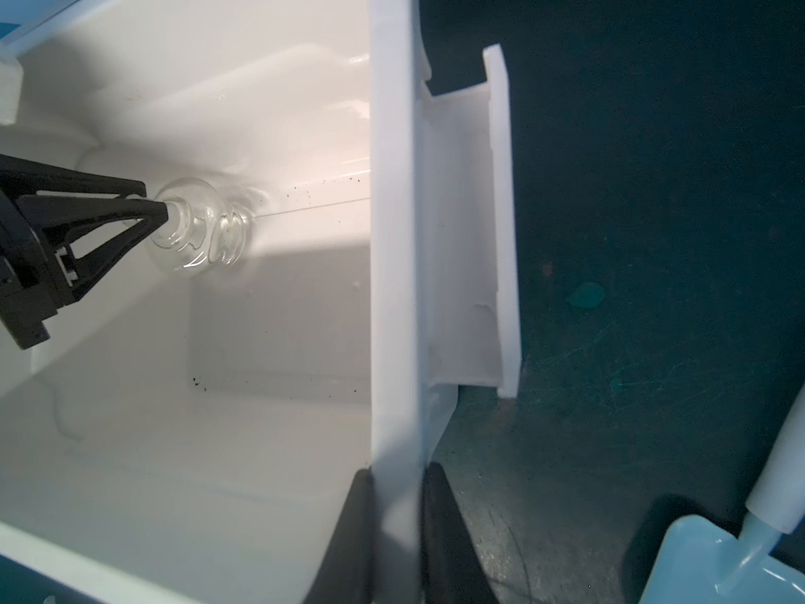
If the gripper were to line up with the white bin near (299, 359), would it shift left or right?
[A] right [B] left
[B] left
Based on the wrist camera, what up or down move of the end effector aligns it with the light-blue scoop near (717, 579)?
[A] down 0.129m [B] up 0.129m
[A] down 0.129m
Guess how far the white bin is from the lens.
[A] 0.194m [B] 0.080m [C] 0.302m [D] 0.125m
[C] 0.302m
Say whether the light-blue scoop near (717, 579) is left of the gripper.
[A] Yes [B] No
[B] No
